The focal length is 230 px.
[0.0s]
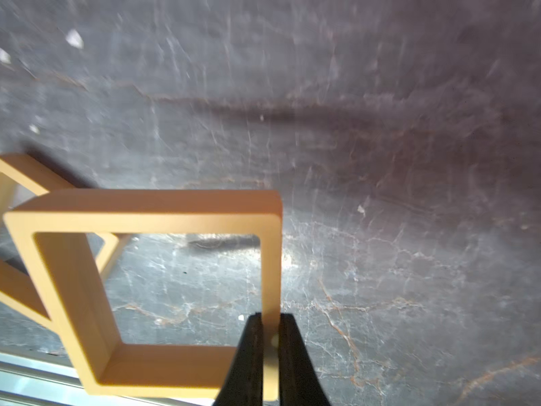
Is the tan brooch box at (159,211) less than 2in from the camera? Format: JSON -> {"estimate": false}
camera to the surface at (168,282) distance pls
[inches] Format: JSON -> {"estimate_in": 7.1}
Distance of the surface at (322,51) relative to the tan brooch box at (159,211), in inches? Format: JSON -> {"estimate_in": 5.5}
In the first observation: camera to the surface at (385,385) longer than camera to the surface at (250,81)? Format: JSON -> {"estimate": true}
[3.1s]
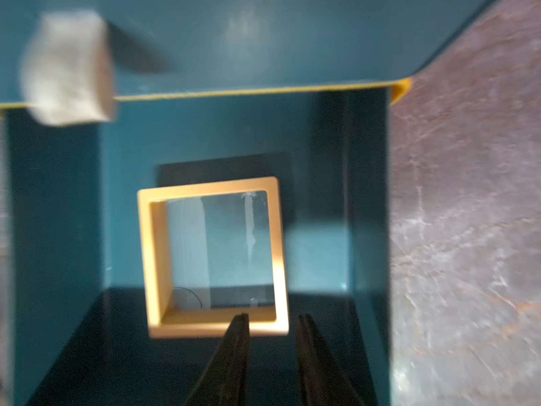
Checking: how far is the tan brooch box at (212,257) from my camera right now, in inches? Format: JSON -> {"estimate_in": 6.5}
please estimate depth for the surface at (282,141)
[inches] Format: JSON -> {"estimate_in": 6.1}
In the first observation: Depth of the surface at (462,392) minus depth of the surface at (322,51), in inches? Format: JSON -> {"estimate_in": 2.5}
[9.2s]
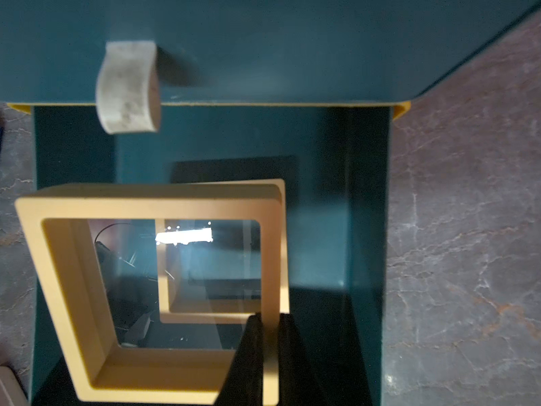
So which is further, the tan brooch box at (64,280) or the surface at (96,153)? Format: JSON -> {"estimate": "surface at (96,153)"}
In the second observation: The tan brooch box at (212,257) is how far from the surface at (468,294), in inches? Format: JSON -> {"estimate_in": 6.8}
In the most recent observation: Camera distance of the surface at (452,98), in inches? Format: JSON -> {"estimate_in": 6.4}
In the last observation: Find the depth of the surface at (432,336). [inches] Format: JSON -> {"estimate_in": 6.5}
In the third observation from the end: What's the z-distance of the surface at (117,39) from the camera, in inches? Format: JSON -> {"estimate_in": 5.6}
